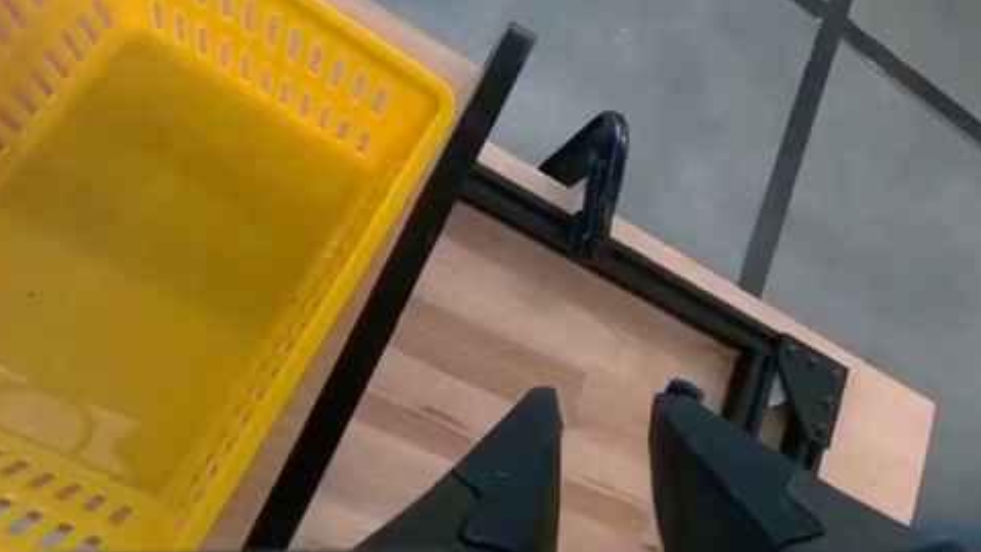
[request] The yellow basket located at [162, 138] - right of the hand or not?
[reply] No.
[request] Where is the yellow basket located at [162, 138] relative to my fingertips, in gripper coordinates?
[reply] Left by 13.2cm, up by 3.1cm, forward by 11.8cm.
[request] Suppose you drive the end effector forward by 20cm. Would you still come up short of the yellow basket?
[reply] No.
